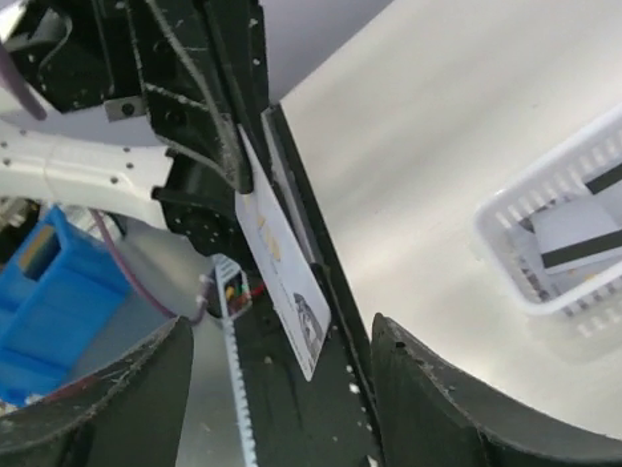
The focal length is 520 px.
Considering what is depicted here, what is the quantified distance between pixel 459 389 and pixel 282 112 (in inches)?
25.71

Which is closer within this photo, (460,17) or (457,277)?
(457,277)

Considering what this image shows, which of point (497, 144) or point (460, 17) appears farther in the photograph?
point (460, 17)

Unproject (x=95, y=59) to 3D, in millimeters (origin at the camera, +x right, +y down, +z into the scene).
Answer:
(-128, -103, 308)

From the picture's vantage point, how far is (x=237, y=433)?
18.84 inches

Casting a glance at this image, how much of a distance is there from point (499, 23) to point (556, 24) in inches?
2.44

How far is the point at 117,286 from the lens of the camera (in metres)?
0.71

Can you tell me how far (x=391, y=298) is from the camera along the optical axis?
45.1 centimetres

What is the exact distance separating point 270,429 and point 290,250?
32.6 cm

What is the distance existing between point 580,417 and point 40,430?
0.33m

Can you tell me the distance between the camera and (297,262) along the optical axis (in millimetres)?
175

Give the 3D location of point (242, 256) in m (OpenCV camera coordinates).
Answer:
(-0.069, 0.023, 0.523)

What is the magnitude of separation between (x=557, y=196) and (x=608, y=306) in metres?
0.09

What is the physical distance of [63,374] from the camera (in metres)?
0.72

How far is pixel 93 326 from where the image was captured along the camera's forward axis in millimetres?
714

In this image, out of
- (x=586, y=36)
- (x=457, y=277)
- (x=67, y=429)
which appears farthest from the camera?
(x=586, y=36)

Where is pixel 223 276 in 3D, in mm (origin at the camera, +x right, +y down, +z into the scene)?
(-103, 51, 611)

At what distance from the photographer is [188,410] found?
536mm

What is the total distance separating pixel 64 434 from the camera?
67mm

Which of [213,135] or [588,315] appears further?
[588,315]

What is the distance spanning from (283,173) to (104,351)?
0.34 meters

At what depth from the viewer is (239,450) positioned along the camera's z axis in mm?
466

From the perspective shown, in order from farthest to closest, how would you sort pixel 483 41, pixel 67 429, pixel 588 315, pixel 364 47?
pixel 364 47
pixel 483 41
pixel 588 315
pixel 67 429
